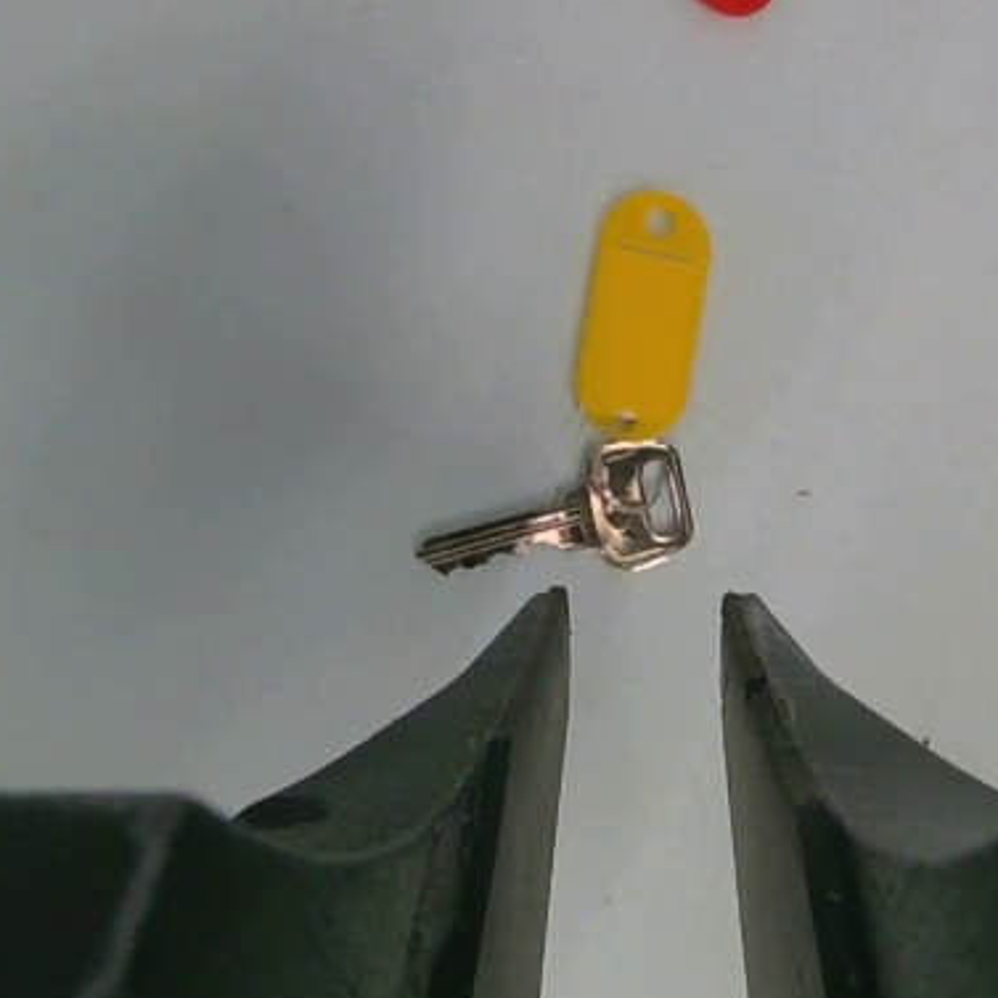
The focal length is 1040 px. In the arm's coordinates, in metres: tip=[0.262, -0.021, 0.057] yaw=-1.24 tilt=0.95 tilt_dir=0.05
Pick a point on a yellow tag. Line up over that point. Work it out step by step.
Yellow tag: at (657, 247)
Where the gripper would land: (541, 591)
Error right in the image: about 0.022 m
Error up in the image: about 0.068 m
Image right, in the arm's axes = (cos(yaw), sin(yaw)) = (cos(-1.24), sin(-1.24)) = (0.325, -0.946)
Image up, in the arm's axes = (-sin(yaw), cos(yaw)) = (0.946, 0.325)
Move = error right * image right + error up * image up = 0.022 * (0.325, -0.946) + 0.068 * (0.946, 0.325) = (0.071, 0.001) m
Goal = tip + move = (0.262, -0.021) + (0.071, 0.001) = (0.333, -0.020) m
Distance to move = sqrt(0.071^2 + 0.001^2) = 0.071 m
Lined up already (within 0.02 m)? 0.071 >= 0.02, so no
